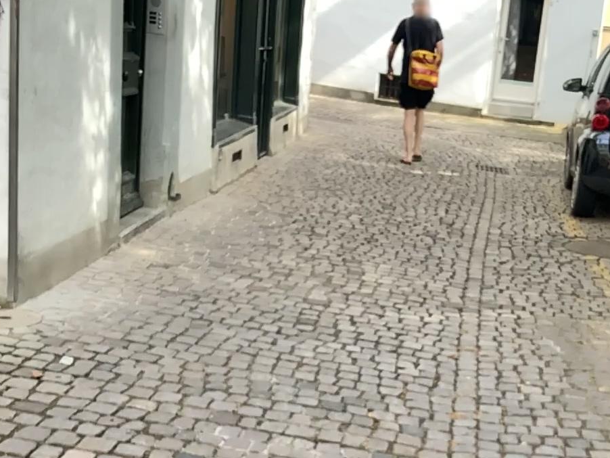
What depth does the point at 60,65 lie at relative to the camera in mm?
5132

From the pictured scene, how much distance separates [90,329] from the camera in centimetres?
467

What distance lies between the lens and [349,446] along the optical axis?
3.71 m

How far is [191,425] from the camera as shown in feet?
12.3

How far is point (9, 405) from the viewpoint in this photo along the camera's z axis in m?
3.74

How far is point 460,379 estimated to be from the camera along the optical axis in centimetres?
459

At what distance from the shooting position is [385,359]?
475 centimetres
